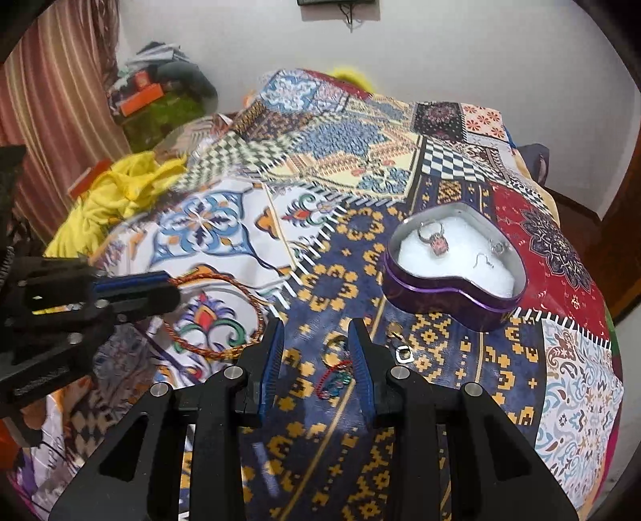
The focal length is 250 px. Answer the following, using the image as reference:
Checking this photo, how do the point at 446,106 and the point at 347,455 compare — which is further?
the point at 446,106

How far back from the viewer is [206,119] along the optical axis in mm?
903

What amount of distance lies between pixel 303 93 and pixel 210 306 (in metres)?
0.590

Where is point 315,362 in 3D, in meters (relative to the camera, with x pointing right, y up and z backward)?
(0.001, -0.057, -0.138)

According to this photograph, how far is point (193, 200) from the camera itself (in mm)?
215

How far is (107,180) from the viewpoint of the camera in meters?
0.427

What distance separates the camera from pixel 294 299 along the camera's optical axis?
170mm

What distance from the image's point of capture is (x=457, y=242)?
162mm

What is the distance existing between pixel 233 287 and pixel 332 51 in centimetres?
143.3

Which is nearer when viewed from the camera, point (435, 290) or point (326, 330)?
point (435, 290)

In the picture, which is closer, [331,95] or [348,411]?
[348,411]

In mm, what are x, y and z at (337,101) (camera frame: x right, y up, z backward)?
(61, 392, -500)

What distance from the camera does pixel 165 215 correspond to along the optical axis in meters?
0.199

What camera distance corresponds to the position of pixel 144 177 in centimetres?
50.6

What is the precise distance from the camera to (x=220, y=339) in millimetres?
133

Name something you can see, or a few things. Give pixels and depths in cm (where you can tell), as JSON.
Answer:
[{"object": "gold ring", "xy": [335, 345]}, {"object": "stone-set ring", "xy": [435, 240]}, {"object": "purple heart-shaped tin", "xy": [453, 296], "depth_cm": 13.0}]

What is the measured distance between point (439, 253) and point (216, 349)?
157mm

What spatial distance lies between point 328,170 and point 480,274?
0.196 m
